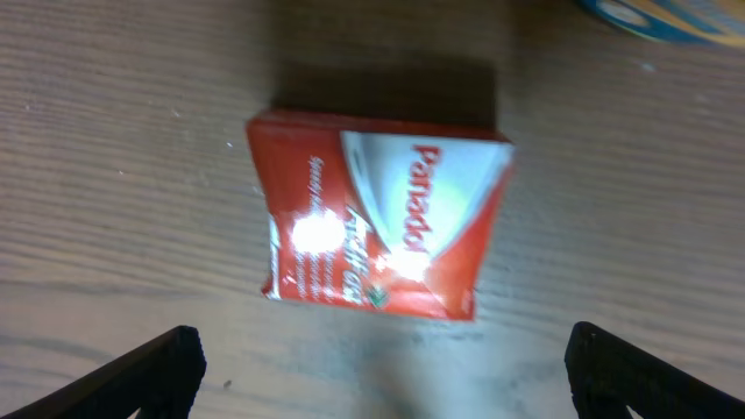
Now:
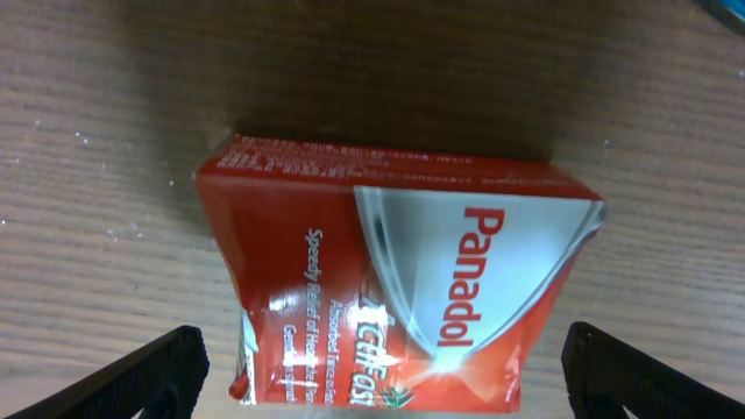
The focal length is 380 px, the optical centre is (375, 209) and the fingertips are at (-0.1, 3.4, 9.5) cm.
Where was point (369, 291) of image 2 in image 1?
[352, 203]
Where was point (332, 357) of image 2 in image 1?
[329, 256]
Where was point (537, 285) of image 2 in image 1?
[470, 206]
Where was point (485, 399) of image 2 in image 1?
[445, 305]
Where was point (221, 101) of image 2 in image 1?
[265, 87]
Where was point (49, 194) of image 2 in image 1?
[151, 153]
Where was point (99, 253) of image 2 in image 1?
[178, 197]
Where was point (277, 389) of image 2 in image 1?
[292, 281]
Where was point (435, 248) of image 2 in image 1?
[394, 173]
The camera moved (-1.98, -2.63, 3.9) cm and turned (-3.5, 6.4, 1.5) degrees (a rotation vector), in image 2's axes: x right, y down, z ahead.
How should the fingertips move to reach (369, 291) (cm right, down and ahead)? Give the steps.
Same point in image 1: (352, 203)
Lens distortion: small
Without the rotation = (352, 203) rotated by (3.5, -6.4, -1.5) degrees = (308, 181)
Disparity in y = 181 − 291 = -110 px
Pixels from centre = 181 − 209 = -28 px
Depth = (focal length × move down − pixels from centre × move ahead) ÷ disparity = (380 × (-2.63) − (-28) × 3.9) ÷ (-110) = (-999.4 − (-109.2)) ÷ (-110) = -890.2 ÷ (-110) = 8.1 cm
Right of the camera = (x − centre x) × depth ÷ focal length = (369 − 375) × 8.1 ÷ 380 = -0.1 cm
Down from the camera = (y − centre y) × depth ÷ focal length = (291 − 209) × 8.1 ÷ 380 = 1.7 cm
From the fingertips = (right, down, depth) − fingertips = (-0.1, 1.7, 8.1) − (-0.1, 3.4, 9.5) = (0.0, -1.7, -1.4) cm
If I closed now, would that point be between the fingertips? no
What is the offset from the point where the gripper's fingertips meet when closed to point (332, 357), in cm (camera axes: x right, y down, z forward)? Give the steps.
Same point in image 1: (329, 256)
Lens distortion: small
Without the rotation = (329, 256) rotated by (3.5, -6.4, -1.5) degrees = (287, 235)
Disparity in y = 235 − 357 = -122 px
Pixels from centre = 235 − 209 = 26 px
Depth = (focal length × move down − pixels from centre × move ahead) ÷ disparity = (380 × (-2.63) − 26 × 3.9) ÷ (-122) = (-999.4 − 101.4) ÷ (-122) = -1100.8 ÷ (-122) = 9.0 cm
Right of the camera = (x − centre x) × depth ÷ focal length = (332 − 375) × 9.0 ÷ 380 = -1.0 cm
Down from the camera = (y − centre y) × depth ÷ focal length = (357 − 209) × 9.0 ÷ 380 = 3.5 cm
From the fingertips = (right, down, depth) − fingertips = (-1.0, 3.5, 9.0) − (-0.1, 3.4, 9.5) = (-0.9, 0.1, -0.5) cm
If I closed now, would that point be between the fingertips? yes
